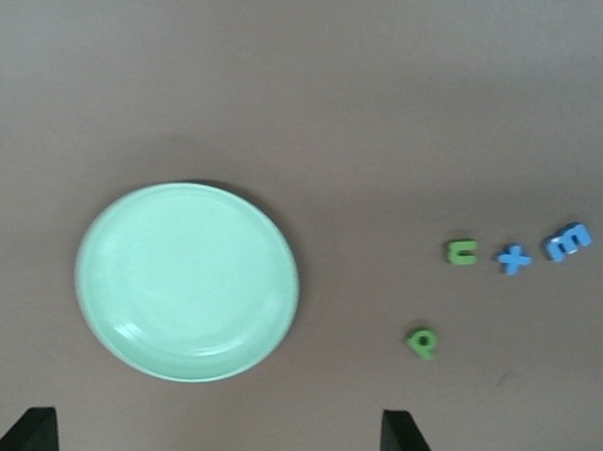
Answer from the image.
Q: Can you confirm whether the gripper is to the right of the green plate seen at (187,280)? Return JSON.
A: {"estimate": true}
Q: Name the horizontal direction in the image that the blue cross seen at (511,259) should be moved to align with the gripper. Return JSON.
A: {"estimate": "left"}
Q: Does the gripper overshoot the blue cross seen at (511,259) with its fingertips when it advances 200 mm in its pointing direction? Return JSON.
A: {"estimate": false}
